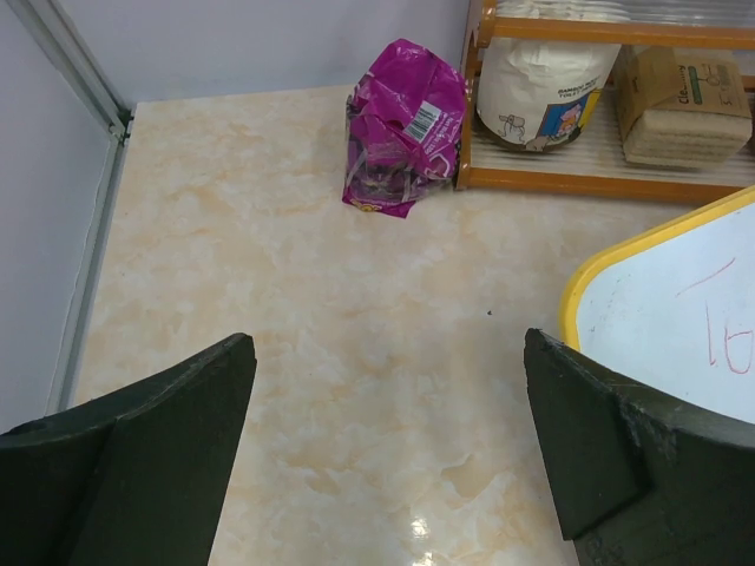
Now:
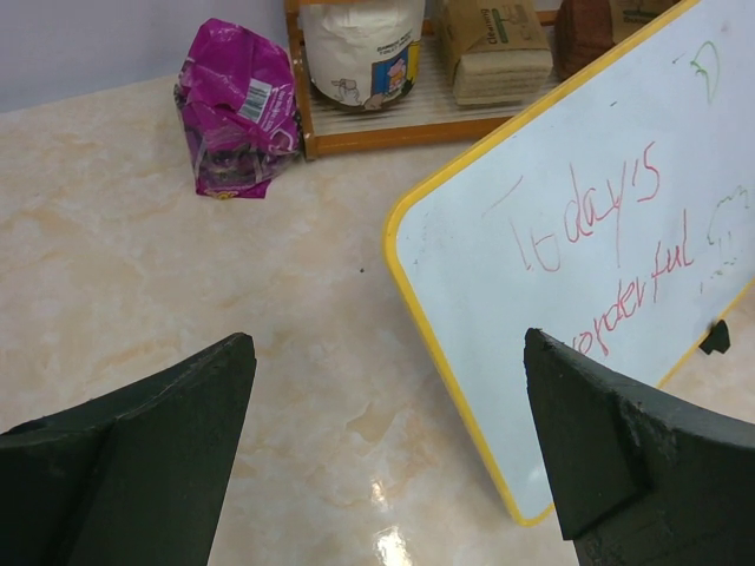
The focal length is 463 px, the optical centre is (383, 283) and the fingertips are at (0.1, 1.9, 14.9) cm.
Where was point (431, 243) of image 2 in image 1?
[614, 313]
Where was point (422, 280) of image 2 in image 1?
[594, 350]
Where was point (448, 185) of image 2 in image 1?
[651, 253]
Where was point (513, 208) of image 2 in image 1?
[714, 292]
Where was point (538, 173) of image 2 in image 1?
[752, 261]
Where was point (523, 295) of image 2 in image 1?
[697, 390]
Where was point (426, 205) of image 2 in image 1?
[622, 269]
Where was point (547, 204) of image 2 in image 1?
[751, 297]
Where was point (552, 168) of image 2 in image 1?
out of view
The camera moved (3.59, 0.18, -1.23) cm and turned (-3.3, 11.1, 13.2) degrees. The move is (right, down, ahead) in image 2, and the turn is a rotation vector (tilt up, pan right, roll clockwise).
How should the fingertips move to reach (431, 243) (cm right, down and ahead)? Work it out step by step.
Match in image 1: (614, 313)
Lens distortion: small
With the camera's turn undone = (614, 313) rotated by (3.3, -11.1, -13.2) degrees = (509, 245)
Disparity in x = 509 - 431 = 78 px
Pixels from centre = 509 - 383 = 126 px
Depth = (focal length · move right - pixels from centre · move ahead) / disparity = (463 · 3.59 - 126 · (-1.23)) / 78 = (1662.17 - (-154.98)) / 78 = 1817.15 / 78 = 23.3 cm
Right of the camera = (x - centre x) · depth / focal length = (431 - 383) · 23.3 / 463 = 2.4 cm
Down from the camera = (y - centre y) · depth / focal length = (243 - 283) · 23.3 / 463 = -2.0 cm
Offset = (right, down, depth) - fingertips = (2.4, -2.0, 23.3) - (0.1, 1.9, 14.9) = (2.3, -3.9, 8.4) cm
Is that point where the fingertips would close? no
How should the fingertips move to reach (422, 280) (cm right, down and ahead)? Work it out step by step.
Match in image 1: (594, 350)
Lens distortion: small
With the camera's turn undone = (594, 350) rotated by (3.3, -11.1, -13.2) degrees = (499, 283)
Disparity in x = 499 - 422 = 77 px
Pixels from centre = 499 - 383 = 116 px
Depth = (focal length · move right - pixels from centre · move ahead) / disparity = (463 · 3.59 - 116 · (-1.23)) / 77 = (1662.17 - (-142.68)) / 77 = 1804.85 / 77 = 23.4 cm
Right of the camera = (x - centre x) · depth / focal length = (422 - 383) · 23.4 / 463 = 2.0 cm
Down from the camera = (y - centre y) · depth / focal length = (280 - 283) · 23.4 / 463 = -0.2 cm
Offset = (right, down, depth) - fingertips = (2.0, -0.2, 23.4) - (0.1, 1.9, 14.9) = (1.9, -2.1, 8.5) cm
Is that point where the fingertips would close? no
